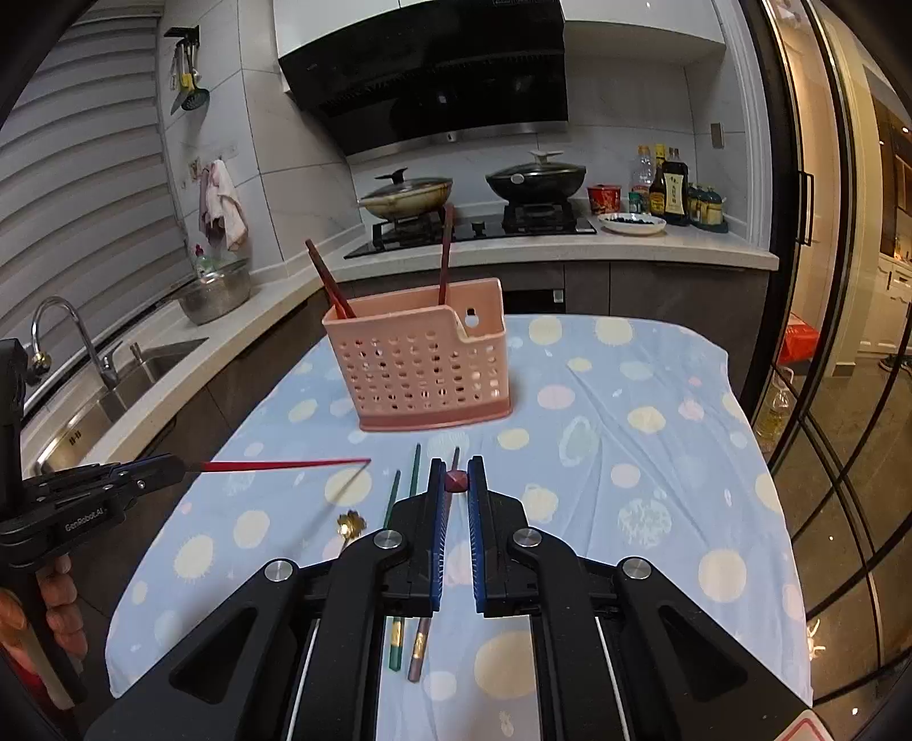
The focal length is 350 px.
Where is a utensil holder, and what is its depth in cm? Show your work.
Position in the image: (419, 363)
Endpoints: (341, 370), (506, 346)
Span in pixels = √((506 − 341)² + (370 − 346)²) = 167 px
Real span ≈ 17.9 cm
Distance from the camera = focal length × real span ÷ span in pixels = 350 × 17.9 ÷ 167 = 37.5 cm
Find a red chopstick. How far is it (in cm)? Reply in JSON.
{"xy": [328, 279], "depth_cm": 36.7}
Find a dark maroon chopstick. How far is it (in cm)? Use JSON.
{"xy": [448, 209], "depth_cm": 34.8}
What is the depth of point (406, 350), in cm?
35.1
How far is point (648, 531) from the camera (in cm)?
25.0
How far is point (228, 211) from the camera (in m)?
0.83
